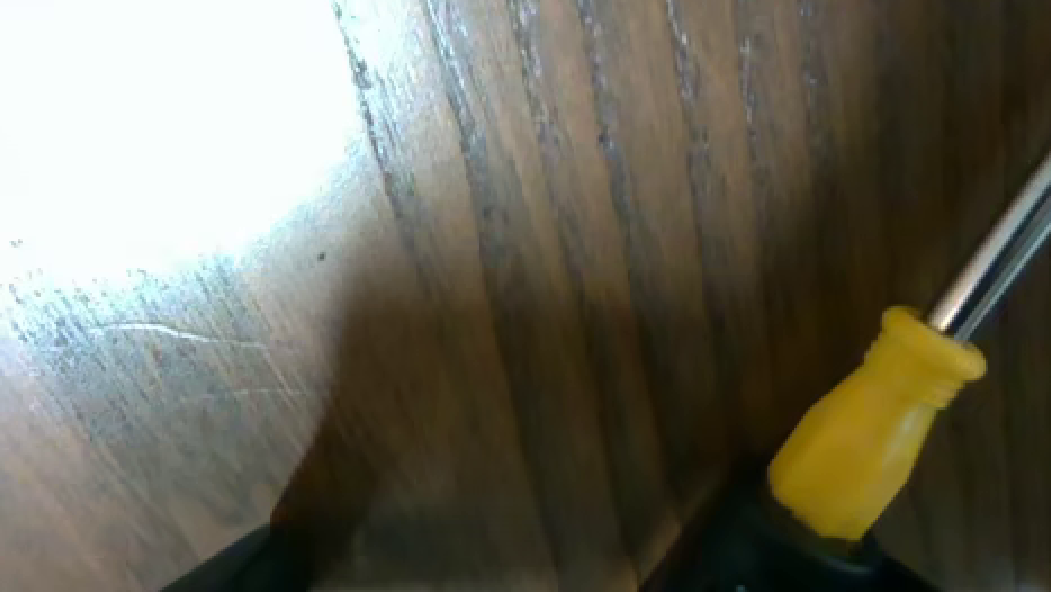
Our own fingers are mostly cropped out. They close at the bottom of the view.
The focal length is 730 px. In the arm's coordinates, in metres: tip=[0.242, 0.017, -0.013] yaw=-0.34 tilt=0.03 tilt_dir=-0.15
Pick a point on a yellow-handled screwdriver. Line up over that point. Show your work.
Yellow-handled screwdriver: pixel (766, 570)
Spot straight below the gripper: (556, 566)
Offset right in the image ≈ 0.022 m
Offset up in the image ≈ 0.013 m
Image right, in the arm's axes = (cos(yaw), sin(yaw)) = (cos(-0.34), sin(-0.34)) = (0.943, -0.333)
Image up, in the arm's axes = (-sin(yaw), cos(yaw)) = (0.333, 0.943)
Move = offset right × image right + offset up × image up = 0.022 × (0.943, -0.333) + 0.013 × (0.333, 0.943) = (0.025, 0.005) m
Goal = tip + move = (0.242, 0.017) + (0.025, 0.005) = (0.267, 0.022) m
Length of the move = √(0.025² + 0.005²) = 0.025 m
Lined up before moving (within 0.02 m)? 0.025 ≥ 0.02, so no
